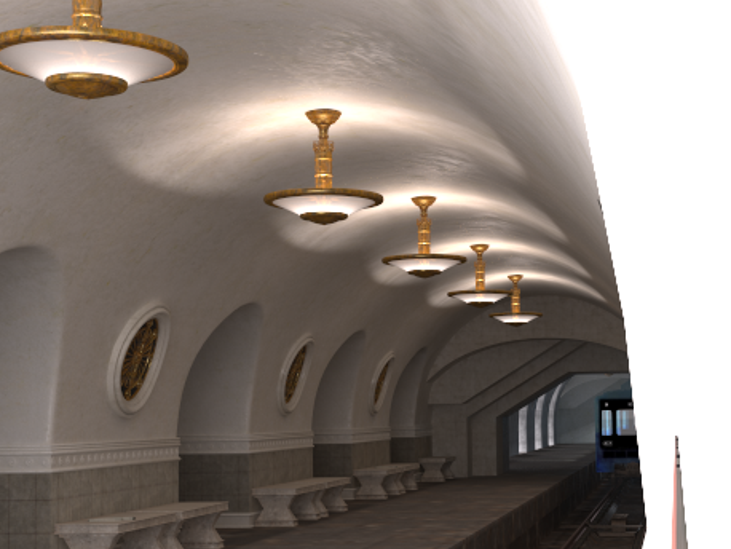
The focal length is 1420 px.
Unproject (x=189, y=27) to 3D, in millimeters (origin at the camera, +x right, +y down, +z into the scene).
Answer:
(-1149, -1617, 9475)

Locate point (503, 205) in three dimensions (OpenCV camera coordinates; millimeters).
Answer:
(1607, -807, 16418)

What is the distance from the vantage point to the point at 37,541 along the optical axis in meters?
13.0

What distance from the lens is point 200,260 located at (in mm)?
15026

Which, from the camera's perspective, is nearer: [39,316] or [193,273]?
[39,316]

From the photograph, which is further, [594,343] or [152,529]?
[594,343]

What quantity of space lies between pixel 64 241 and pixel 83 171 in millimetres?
931

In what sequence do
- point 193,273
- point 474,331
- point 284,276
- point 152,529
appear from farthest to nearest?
point 474,331 → point 284,276 → point 193,273 → point 152,529

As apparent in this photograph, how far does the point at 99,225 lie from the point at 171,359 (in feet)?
11.7

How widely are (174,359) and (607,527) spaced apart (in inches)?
612

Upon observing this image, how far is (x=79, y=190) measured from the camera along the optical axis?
1163 cm

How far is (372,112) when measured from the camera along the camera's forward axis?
12.0 meters

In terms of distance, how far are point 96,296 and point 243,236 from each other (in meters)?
2.55

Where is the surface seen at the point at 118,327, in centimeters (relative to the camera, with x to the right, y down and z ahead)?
(-240, 53, 1408)

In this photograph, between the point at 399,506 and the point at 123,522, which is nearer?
the point at 123,522

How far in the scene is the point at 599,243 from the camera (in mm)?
12681

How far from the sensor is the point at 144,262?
13.8 m

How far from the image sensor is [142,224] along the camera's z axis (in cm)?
1314

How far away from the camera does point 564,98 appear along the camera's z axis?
472 cm

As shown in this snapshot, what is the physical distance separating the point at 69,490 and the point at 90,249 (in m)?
2.38

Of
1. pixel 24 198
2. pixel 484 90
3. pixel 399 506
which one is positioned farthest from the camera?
pixel 399 506

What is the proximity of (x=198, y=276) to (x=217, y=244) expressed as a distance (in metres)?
0.47

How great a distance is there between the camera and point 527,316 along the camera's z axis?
25.8 meters
